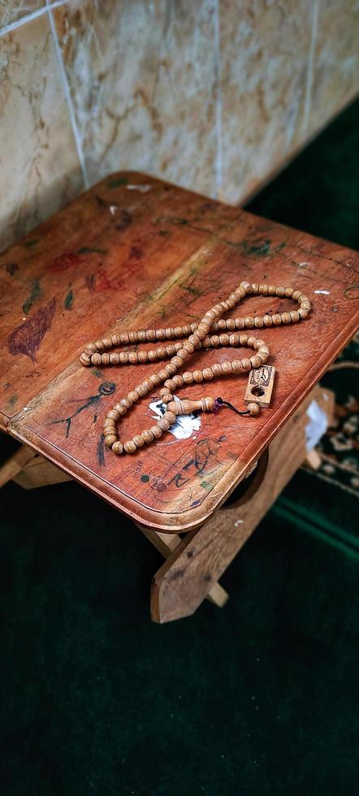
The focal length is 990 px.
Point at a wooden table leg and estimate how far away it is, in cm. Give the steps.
Location: (231, 525)
Endpoints: (154, 620), (330, 393)
Span in the image = √((330 − 154)² + (620 − 393)²) = 287 px
Physical span ≈ 28.0 cm
Depth = focal length × physical span ÷ span in the image = 990 × 28.0 ÷ 287 = 96.6 cm
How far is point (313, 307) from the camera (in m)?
0.831
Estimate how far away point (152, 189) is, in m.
0.988
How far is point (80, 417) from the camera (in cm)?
78.3
